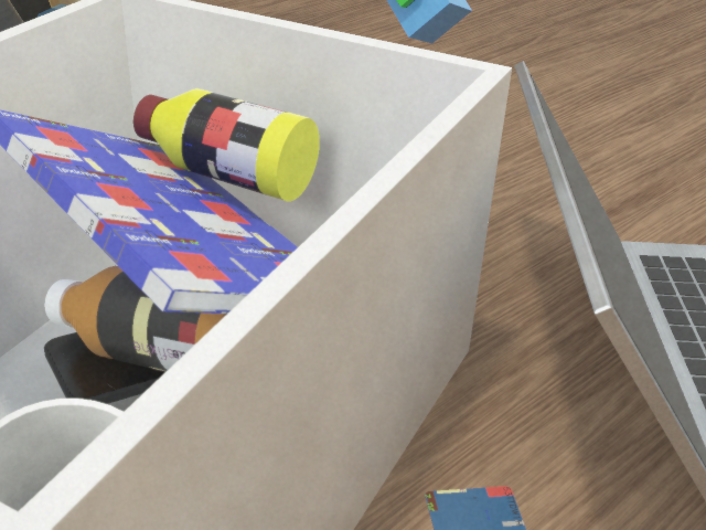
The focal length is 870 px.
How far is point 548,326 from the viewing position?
2.212ft

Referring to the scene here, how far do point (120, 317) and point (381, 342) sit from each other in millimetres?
155

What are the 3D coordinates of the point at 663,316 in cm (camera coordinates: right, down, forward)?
(23.6, 3.9, 67.1)

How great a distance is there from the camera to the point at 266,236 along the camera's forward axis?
517mm

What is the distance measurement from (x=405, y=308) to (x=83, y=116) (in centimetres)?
29.7

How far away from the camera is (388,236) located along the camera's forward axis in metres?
0.41

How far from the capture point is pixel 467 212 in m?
0.53

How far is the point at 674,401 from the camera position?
0.49 m

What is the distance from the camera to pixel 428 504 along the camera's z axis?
52.5 centimetres

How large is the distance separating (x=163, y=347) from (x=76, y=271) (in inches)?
8.44

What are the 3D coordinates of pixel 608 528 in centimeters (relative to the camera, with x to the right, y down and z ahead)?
(15.0, 15.5, 51.8)

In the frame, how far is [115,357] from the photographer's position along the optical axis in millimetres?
514

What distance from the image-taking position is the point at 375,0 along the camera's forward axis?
4.316 feet

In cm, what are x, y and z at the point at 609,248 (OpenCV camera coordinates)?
(16.8, -1.1, 57.6)

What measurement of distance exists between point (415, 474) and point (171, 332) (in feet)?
0.60

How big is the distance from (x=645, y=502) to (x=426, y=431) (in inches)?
5.51

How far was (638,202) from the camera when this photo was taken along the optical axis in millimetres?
838
